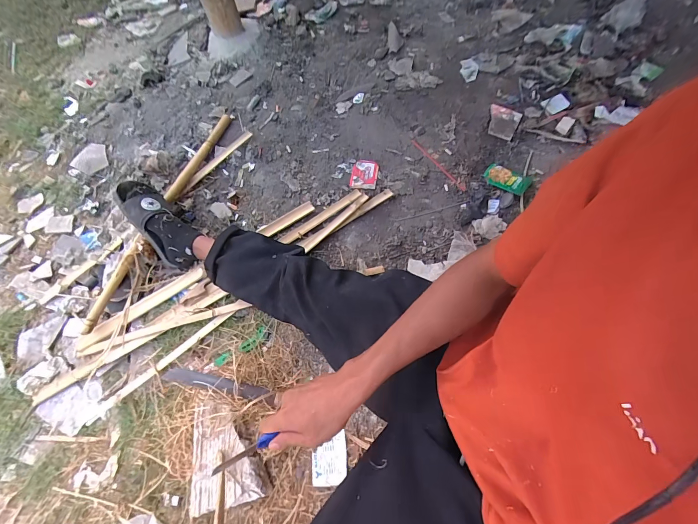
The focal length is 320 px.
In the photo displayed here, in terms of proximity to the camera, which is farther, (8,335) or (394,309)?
(8,335)

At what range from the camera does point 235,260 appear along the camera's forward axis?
73.6 cm

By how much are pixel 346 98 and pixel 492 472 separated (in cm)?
114.3

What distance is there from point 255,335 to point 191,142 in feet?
2.445

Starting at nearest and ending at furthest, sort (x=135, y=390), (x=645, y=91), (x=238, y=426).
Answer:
1. (x=238, y=426)
2. (x=135, y=390)
3. (x=645, y=91)

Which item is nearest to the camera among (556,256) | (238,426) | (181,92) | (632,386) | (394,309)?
(632,386)

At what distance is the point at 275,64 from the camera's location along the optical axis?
1.326 m

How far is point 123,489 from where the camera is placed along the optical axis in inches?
26.18

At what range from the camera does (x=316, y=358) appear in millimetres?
754

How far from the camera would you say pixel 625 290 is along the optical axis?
0.210 meters

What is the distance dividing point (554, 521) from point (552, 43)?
1404 mm

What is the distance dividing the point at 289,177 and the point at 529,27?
3.423ft

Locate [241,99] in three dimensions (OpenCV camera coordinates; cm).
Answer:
(-39.8, -59.9, 118.5)

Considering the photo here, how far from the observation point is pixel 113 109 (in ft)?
4.109

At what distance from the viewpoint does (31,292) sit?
890 mm

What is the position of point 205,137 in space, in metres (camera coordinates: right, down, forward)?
(-0.496, -0.429, 1.107)

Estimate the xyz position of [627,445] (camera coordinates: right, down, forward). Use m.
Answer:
(0.190, 0.125, 0.220)

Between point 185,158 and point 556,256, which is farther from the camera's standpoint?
point 185,158

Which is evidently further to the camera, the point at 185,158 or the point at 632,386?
the point at 185,158

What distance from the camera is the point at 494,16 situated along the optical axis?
120.3cm

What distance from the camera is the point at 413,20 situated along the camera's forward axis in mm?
1277

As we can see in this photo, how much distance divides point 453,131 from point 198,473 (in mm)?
1087

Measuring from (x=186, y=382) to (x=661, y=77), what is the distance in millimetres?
1688
